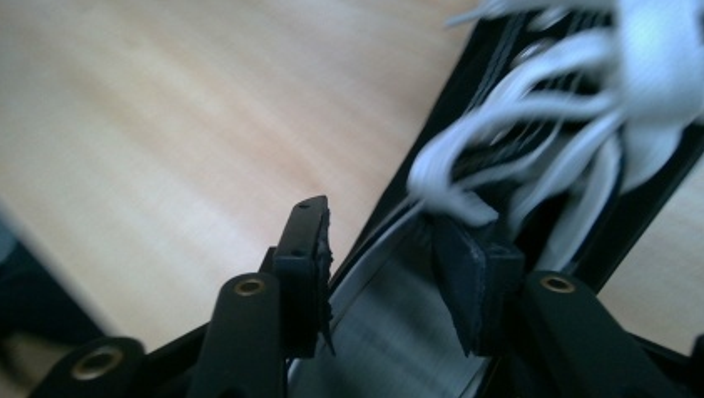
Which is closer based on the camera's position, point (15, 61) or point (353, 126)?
point (353, 126)

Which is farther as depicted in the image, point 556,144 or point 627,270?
point 627,270

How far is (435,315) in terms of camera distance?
14.5cm

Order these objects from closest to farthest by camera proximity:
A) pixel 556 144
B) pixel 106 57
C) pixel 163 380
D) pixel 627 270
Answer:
1. pixel 163 380
2. pixel 556 144
3. pixel 627 270
4. pixel 106 57

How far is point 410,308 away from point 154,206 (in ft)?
0.45

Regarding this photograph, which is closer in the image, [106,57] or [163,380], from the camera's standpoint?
[163,380]

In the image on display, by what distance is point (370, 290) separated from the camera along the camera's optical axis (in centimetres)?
15.0

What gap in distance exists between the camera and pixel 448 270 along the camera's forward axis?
9.0 centimetres

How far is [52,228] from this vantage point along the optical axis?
20.1cm

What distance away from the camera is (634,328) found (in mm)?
132

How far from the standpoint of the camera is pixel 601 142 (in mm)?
88

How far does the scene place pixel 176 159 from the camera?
0.19 metres

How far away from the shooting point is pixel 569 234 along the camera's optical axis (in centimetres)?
8.7

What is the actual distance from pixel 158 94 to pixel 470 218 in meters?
0.18

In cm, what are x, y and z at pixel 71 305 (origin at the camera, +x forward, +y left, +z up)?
(19.6, 15.4, -5.8)

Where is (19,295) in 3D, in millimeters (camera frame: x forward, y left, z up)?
(204, 189, -55)

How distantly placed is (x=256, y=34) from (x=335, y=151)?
3.09 inches

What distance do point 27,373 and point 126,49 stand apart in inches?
7.35

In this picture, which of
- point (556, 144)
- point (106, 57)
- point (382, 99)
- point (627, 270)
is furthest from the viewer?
point (106, 57)

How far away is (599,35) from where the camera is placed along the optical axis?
0.301 feet

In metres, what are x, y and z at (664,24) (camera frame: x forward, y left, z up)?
(0.080, -0.069, 0.039)

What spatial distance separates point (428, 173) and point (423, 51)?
0.10 meters

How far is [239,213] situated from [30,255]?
13.6cm
